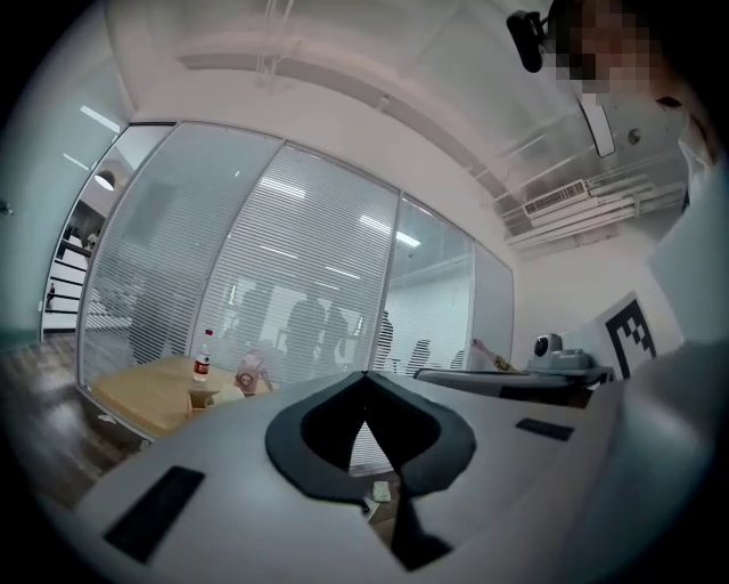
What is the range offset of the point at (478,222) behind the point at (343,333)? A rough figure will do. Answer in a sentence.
That's about 82cm.
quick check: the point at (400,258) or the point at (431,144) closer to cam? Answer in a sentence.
The closer one is the point at (400,258).
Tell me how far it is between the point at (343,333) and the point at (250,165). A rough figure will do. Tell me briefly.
About 129cm.
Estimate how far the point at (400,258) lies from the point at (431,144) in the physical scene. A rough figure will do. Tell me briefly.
Close to 179cm.
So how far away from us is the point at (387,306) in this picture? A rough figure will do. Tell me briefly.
115cm from the camera.
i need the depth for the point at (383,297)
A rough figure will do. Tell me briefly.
Maybe 115cm.
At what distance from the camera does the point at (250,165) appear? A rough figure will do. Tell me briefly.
89cm, roughly.
